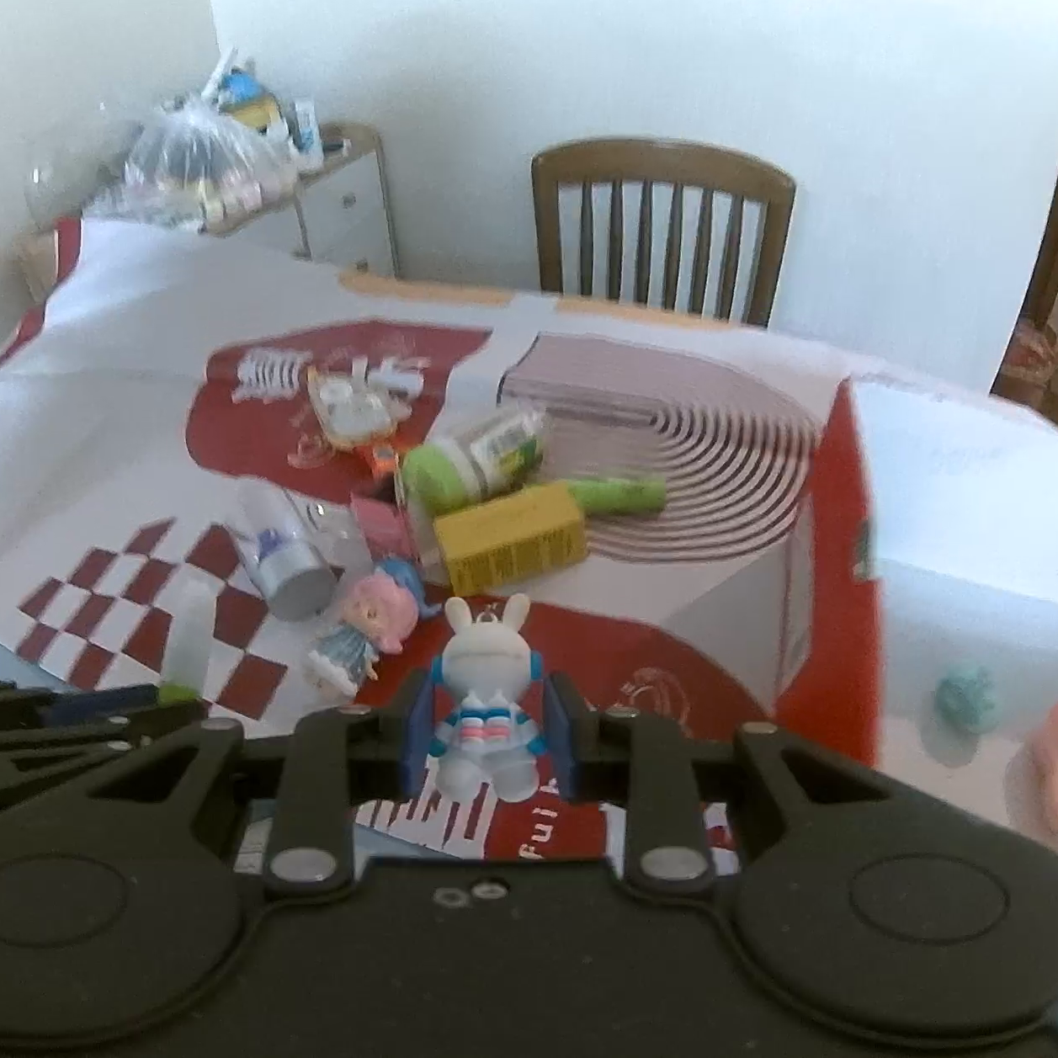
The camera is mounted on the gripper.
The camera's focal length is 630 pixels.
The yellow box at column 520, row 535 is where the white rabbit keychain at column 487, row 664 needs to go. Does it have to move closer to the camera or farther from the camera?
farther
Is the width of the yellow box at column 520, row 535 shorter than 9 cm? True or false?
true
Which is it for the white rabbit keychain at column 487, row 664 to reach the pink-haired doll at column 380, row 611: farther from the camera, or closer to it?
farther
